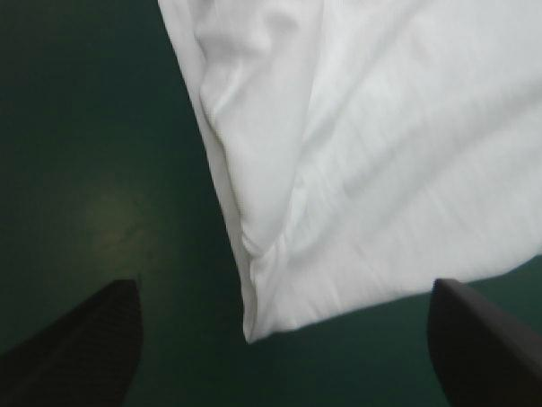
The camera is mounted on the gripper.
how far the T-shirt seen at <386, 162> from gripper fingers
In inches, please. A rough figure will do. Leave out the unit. 5
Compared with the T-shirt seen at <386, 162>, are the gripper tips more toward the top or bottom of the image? bottom
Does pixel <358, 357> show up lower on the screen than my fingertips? yes
